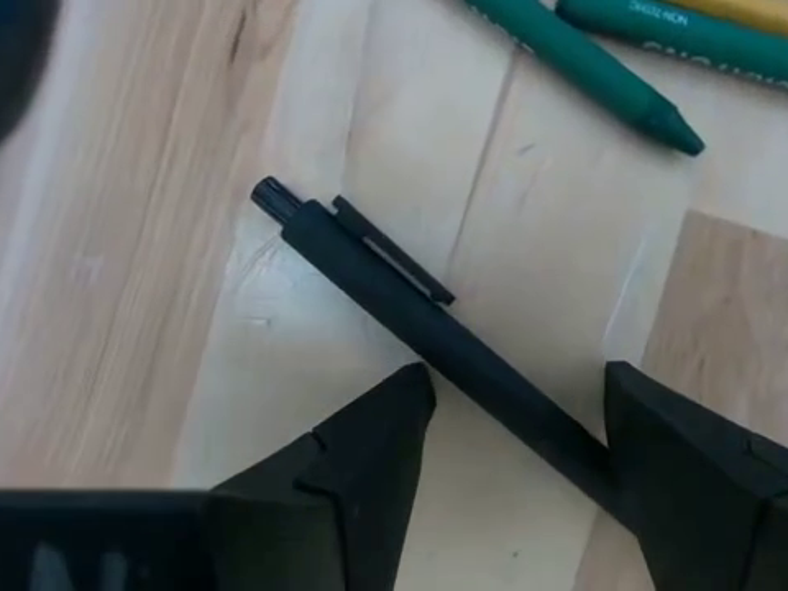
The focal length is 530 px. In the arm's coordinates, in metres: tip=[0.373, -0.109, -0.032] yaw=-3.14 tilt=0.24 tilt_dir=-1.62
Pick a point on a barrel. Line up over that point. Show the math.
Barrel: pixel (570, 444)
Going straight down, the gripper lands at: (516, 393)
Offset right in the picture ≈ 0.007 m
Offset up in the picture ≈ -0.004 m
Picture right, in the arm's axes = (cos(yaw), sin(yaw)) = (cos(-3.14), sin(-3.14)) = (-1.000, -0.002)
Picture up, in the arm's axes = (-sin(yaw), cos(yaw)) = (0.002, -1.000)
Move = offset right × picture right + offset up × picture up = 0.007 × (-1.000, -0.002) + (-0.004) × (0.002, -1.000) = (-0.007, 0.004) m
New position = tip + move = (0.373, -0.109) + (-0.007, 0.004) = (0.366, -0.105) m
Length of the move = √((-0.007)² + 0.004²) = 0.008 m
Lined up before the move (within 0.02 m)? 0.008 < 0.02, so yes
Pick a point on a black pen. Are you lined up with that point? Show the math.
Black pen: pixel (414, 312)
Going straight down, the gripper lands at: (516, 393)
Offset right in the picture ≈ -0.019 m
Offset up in the picture ≈ 0.019 m
Picture right, in the arm's axes = (cos(yaw), sin(yaw)) = (cos(-3.14), sin(-3.14)) = (-1.000, -0.002)
Picture up, in the arm's axes = (-sin(yaw), cos(yaw)) = (0.002, -1.000)
Move = offset right × picture right + offset up × picture up = -0.019 × (-1.000, -0.002) + 0.019 × (0.002, -1.000) = (0.019, -0.019) m
New position = tip + move = (0.373, -0.109) + (0.019, -0.019) = (0.392, -0.128) m
Length of the move = √(0.019² + (-0.019)²) = 0.027 m
Lined up (within 0.02 m)? 0.027 ≥ 0.02, so no
